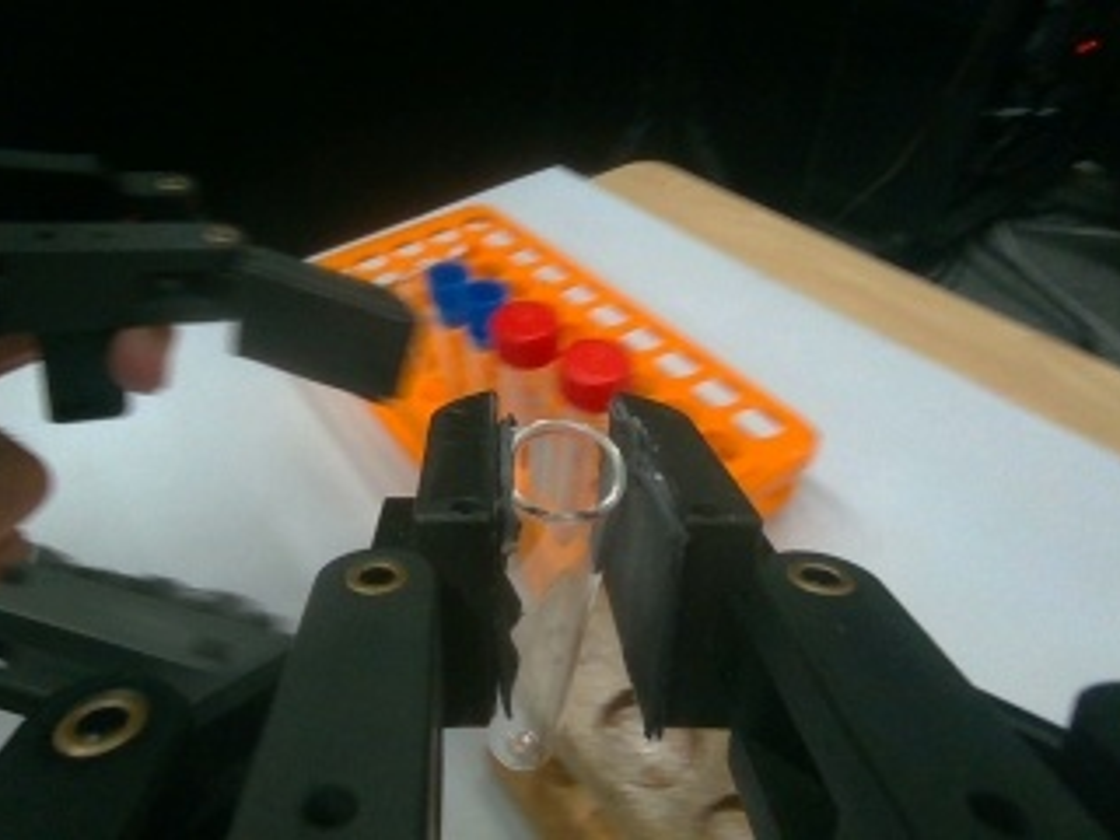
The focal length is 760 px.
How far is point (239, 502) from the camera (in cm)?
34.1
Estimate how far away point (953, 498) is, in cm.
32.1
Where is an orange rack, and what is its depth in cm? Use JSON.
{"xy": [761, 435], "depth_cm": 29.1}
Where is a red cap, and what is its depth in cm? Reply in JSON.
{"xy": [596, 358], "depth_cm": 20.8}
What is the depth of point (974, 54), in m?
1.175
